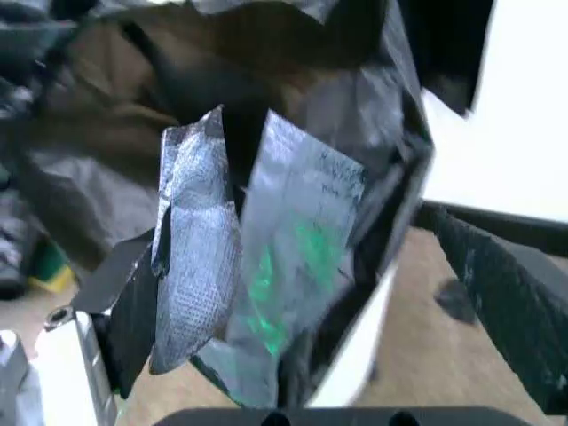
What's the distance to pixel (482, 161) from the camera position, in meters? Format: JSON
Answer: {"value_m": 0.472}
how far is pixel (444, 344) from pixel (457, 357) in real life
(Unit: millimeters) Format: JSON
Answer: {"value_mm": 19}
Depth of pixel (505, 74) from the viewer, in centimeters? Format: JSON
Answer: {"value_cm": 40.2}
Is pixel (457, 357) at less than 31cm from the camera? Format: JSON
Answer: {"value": false}
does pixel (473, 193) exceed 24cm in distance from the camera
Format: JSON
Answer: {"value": true}
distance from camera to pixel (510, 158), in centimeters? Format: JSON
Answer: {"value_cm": 45.5}
